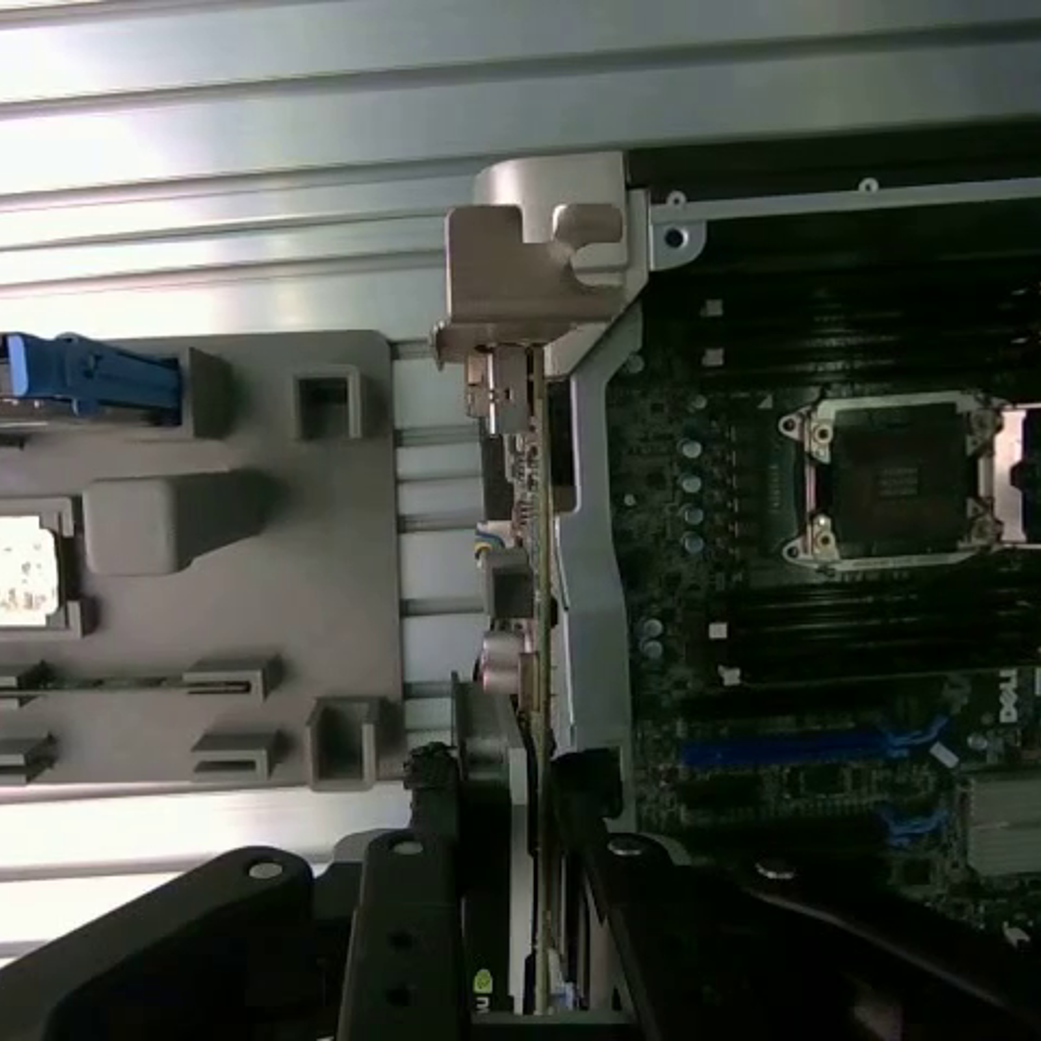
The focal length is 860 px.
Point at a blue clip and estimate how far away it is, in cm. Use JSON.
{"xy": [76, 369], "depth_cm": 25.3}
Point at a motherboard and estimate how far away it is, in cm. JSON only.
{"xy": [881, 467], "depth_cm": 37.0}
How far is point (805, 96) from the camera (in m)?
0.37
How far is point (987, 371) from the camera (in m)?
0.36
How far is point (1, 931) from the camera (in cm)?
42.1
